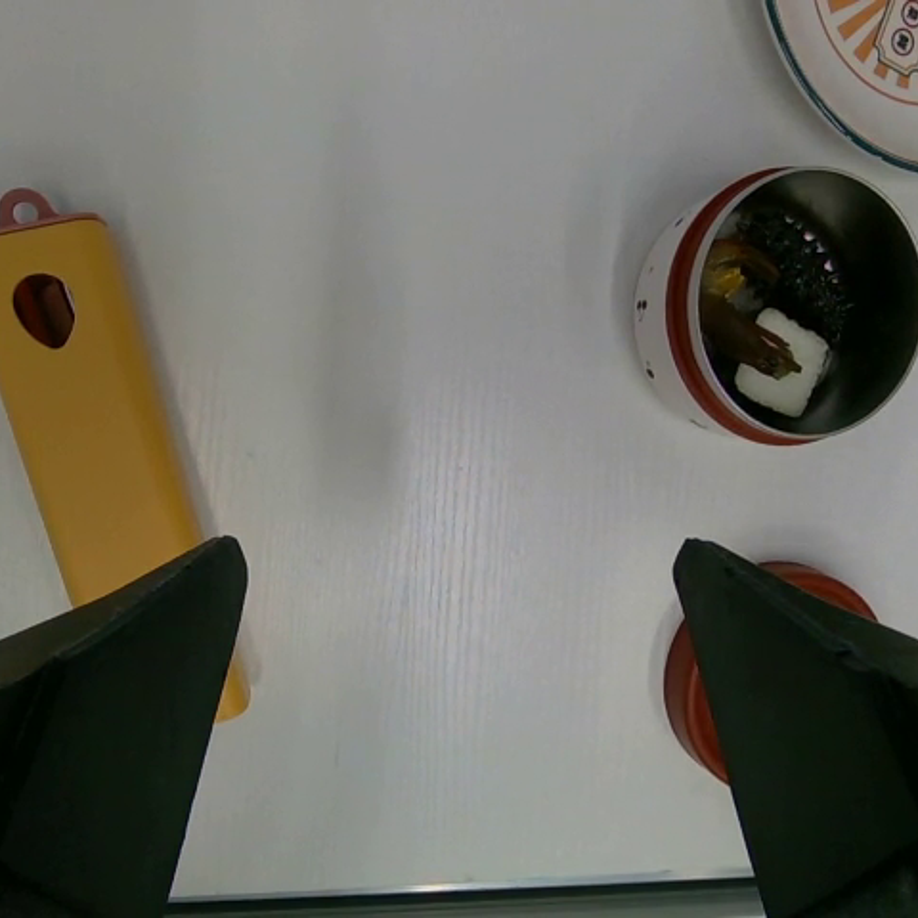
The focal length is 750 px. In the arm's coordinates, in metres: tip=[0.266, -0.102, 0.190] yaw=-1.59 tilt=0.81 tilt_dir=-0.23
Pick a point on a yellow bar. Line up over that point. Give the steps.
Yellow bar: pixel (100, 440)
Spot straight below the gripper: (378, 479)
Error right in the picture ≈ -0.105 m
Error up in the picture ≈ 0.017 m
Picture right, in the arm's axes = (cos(yaw), sin(yaw)) = (cos(-1.59), sin(-1.59)) = (-0.019, -1.000)
Picture up, in the arm's axes = (-sin(yaw), cos(yaw)) = (1.000, -0.019)
Move = error right * picture right + error up * picture up = -0.105 * (-0.019, -1.000) + 0.017 * (1.000, -0.019) = (0.019, 0.105) m
Goal = tip + move = (0.266, -0.102) + (0.019, 0.105) = (0.285, 0.003) m
Distance to move = sqrt(0.019^2 + 0.105^2) = 0.107 m
Already lined up (within 0.02 m)? 0.107 >= 0.02, so no
